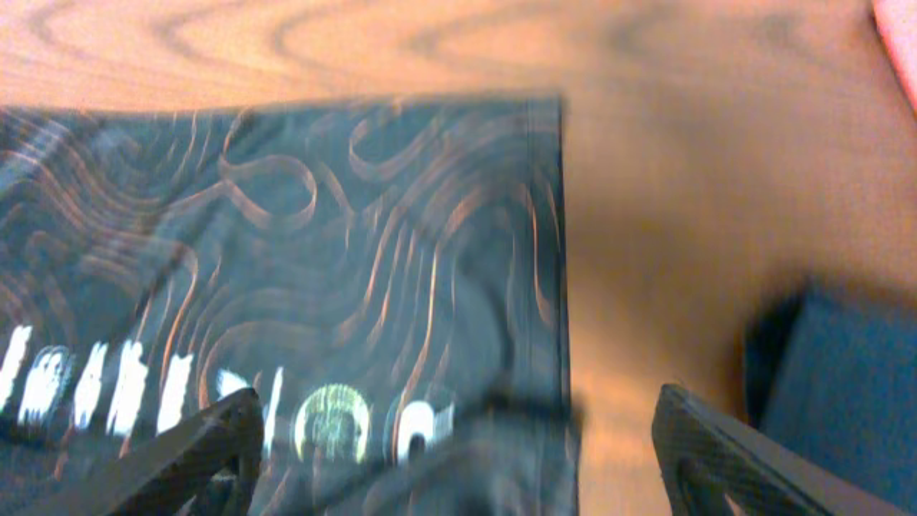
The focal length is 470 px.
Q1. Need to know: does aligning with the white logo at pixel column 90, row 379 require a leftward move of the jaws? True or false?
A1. true

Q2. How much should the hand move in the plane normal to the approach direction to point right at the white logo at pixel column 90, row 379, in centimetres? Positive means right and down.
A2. [-21.7, 10.9]

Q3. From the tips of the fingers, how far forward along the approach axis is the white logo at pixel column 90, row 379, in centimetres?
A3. 14.6

